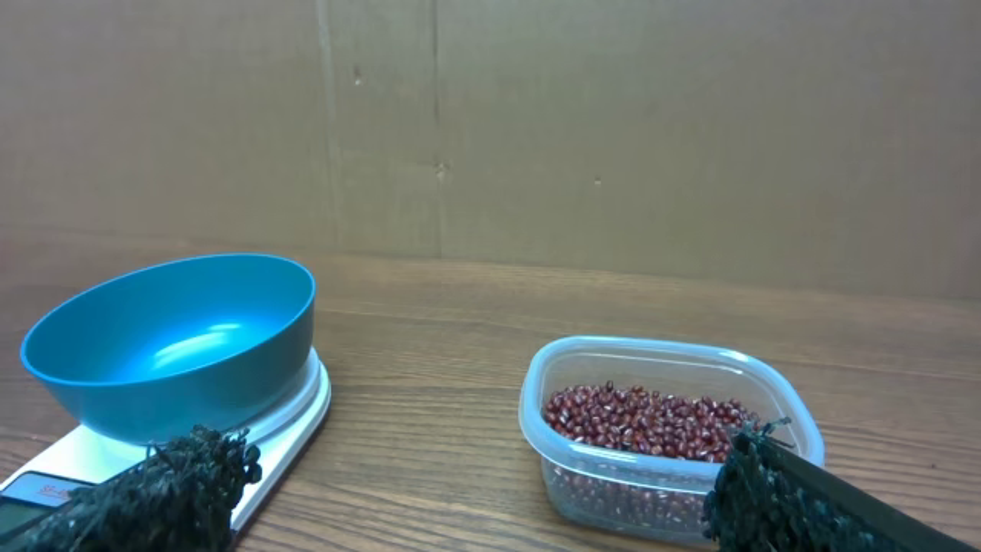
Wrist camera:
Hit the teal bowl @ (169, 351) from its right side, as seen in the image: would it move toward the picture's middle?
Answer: no
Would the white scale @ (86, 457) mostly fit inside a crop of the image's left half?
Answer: yes
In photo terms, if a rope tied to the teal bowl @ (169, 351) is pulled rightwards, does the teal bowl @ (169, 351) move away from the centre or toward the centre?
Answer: toward the centre
